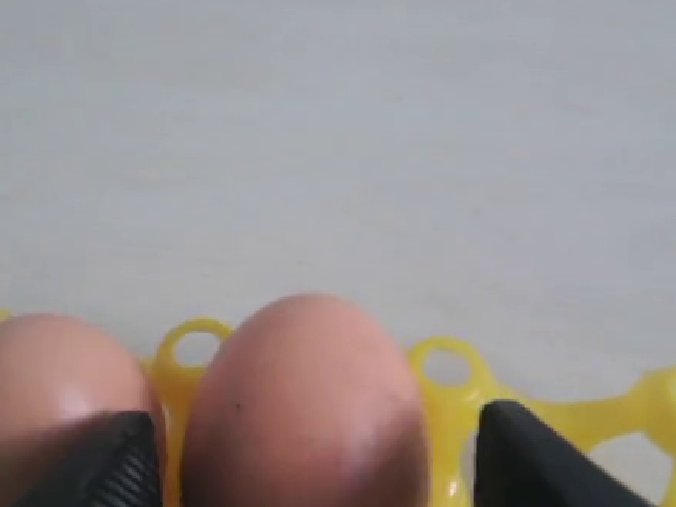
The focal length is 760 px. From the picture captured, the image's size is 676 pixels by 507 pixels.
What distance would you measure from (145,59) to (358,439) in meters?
0.186

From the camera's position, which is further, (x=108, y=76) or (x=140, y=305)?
(x=108, y=76)

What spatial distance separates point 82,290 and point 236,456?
0.110 meters

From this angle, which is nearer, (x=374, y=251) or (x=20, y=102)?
(x=374, y=251)

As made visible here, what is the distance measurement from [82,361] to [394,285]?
0.342 ft

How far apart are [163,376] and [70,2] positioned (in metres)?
0.184

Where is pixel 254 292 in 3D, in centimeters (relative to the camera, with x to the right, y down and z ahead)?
(-2.3, 1.1, 21.0)

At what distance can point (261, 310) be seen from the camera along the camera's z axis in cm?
13.6

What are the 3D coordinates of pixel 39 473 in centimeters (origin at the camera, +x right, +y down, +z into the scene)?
(-4.7, 3.4, 11.8)

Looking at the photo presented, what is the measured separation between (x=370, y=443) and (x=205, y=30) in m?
0.193

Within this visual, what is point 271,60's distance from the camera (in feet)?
0.853

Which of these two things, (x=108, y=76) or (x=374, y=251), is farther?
(x=108, y=76)

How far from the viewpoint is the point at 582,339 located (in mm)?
203

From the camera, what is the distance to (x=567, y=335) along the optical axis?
0.204m

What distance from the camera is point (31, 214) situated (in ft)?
0.733

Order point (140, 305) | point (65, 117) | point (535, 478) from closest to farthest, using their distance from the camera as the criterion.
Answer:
point (535, 478)
point (140, 305)
point (65, 117)

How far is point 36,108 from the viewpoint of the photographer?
24.7 centimetres

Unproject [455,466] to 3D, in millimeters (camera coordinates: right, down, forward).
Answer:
(22, 41, 148)

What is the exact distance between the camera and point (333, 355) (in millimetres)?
124

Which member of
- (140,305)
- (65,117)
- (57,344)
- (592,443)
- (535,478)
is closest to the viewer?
(535,478)

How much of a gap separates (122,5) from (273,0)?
0.055 m

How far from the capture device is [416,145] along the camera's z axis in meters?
0.240

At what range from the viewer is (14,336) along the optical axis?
0.404ft
